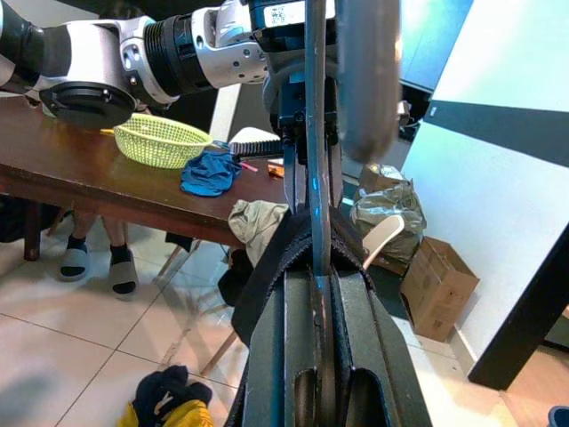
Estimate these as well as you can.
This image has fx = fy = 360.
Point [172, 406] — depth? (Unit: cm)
99.1 centimeters.
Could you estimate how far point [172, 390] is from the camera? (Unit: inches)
40.1 inches.
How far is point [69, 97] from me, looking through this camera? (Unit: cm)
28.5 centimeters.
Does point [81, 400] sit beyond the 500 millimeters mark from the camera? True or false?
True.
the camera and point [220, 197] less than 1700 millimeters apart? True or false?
True.
